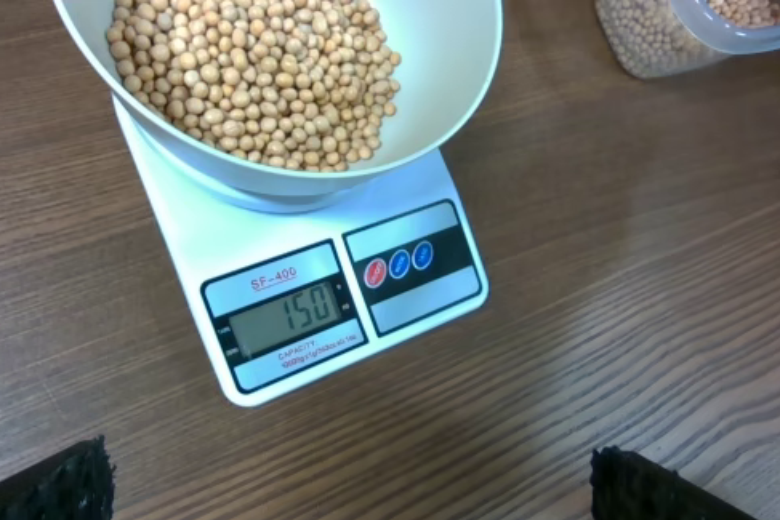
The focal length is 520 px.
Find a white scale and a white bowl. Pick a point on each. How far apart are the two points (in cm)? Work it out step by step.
White scale: pixel (319, 280), depth ~ 25.6 cm
White bowl: pixel (444, 32), depth ~ 23.9 cm
Gap in the image plane ~ 12.9 cm
Depth gap = 25.6 - 23.9 = 1.7 cm
Distance = sqrt(gap in the image plane**2 + depth gap**2) = sqrt(12.9**2 + 1.7**2) = 13.0 cm
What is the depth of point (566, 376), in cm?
31.3
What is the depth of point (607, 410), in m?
0.317
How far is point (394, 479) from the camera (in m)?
0.269
